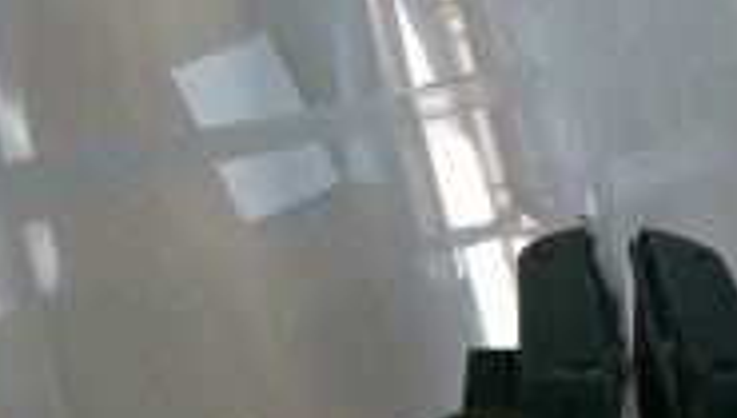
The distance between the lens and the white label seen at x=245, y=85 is 11.2 inches.
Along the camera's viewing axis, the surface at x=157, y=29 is 11.1 inches out.
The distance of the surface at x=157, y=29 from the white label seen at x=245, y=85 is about 1.2 inches.
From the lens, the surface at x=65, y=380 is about 10.5 inches away.
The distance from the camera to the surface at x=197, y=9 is 11.2 inches.
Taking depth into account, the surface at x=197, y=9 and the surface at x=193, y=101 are 1.1 inches apart.
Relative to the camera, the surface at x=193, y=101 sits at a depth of 11.1 inches.
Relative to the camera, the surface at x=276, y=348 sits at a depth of 10.9 inches.
